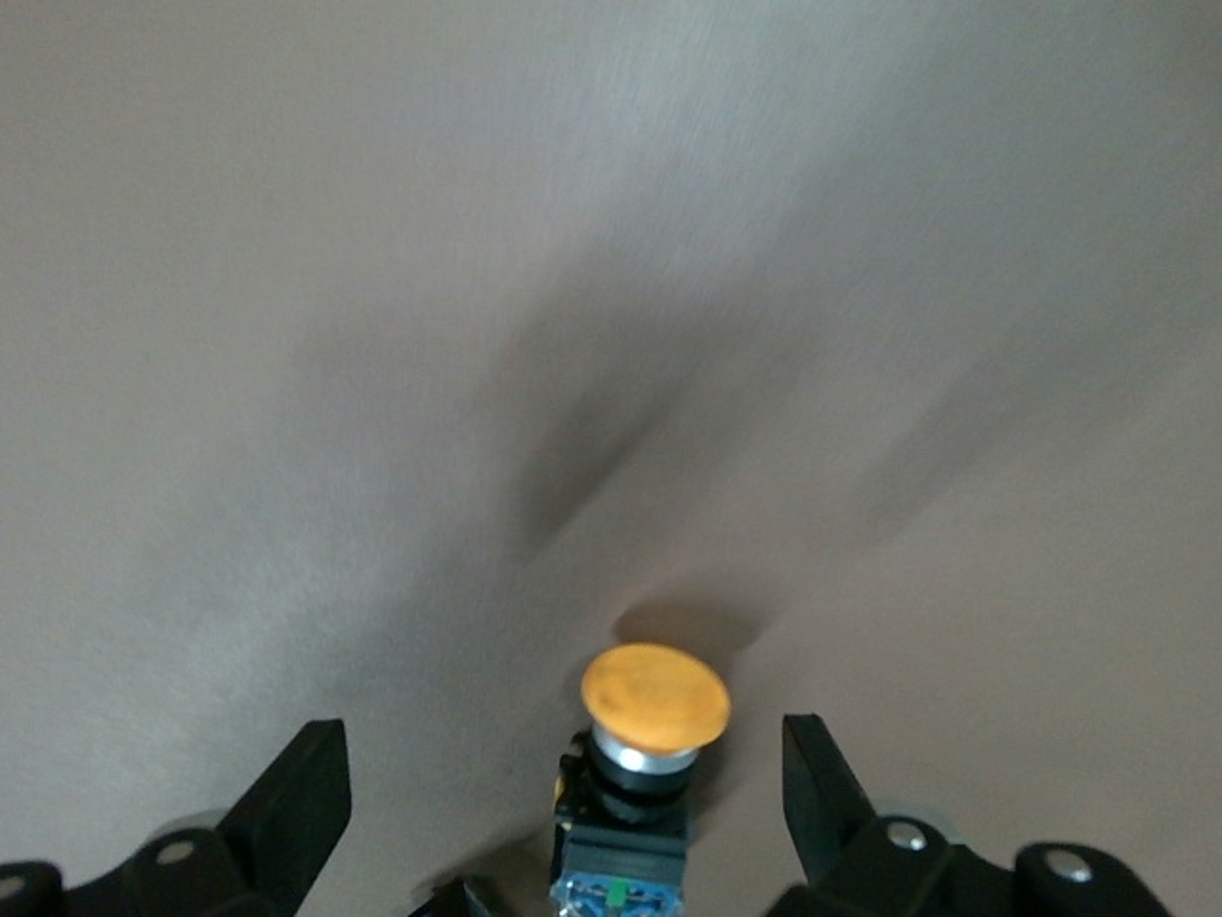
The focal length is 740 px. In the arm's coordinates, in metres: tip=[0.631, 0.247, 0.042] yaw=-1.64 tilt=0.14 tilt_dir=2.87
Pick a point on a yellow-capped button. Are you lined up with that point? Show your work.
Yellow-capped button: pixel (642, 765)
Going straight down, the gripper lands at: (580, 629)
Offset right in the image ≈ 0.017 m
Offset up in the image ≈ -0.025 m
Image right, in the arm's axes = (cos(yaw), sin(yaw)) = (cos(-1.64), sin(-1.64)) = (-0.069, -0.998)
Image up, in the arm's axes = (-sin(yaw), cos(yaw)) = (0.998, -0.069)
Move = offset right * image right + offset up * image up = 0.017 * (-0.069, -0.998) + (-0.025) * (0.998, -0.069) = (-0.026, -0.015) m
Goal = tip + move = (0.631, 0.247) + (-0.026, -0.015) = (0.605, 0.232) m
Distance to move = sqrt((-0.026)^2 + (-0.015)^2) = 0.030 m
Lined up (within 0.02 m)? 0.030 >= 0.02, so no
